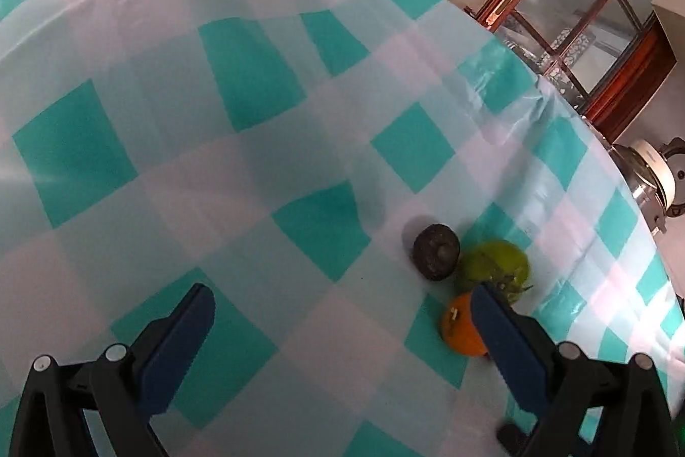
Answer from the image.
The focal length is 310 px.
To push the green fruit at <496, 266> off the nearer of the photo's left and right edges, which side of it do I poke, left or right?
left

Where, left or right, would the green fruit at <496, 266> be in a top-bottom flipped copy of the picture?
right

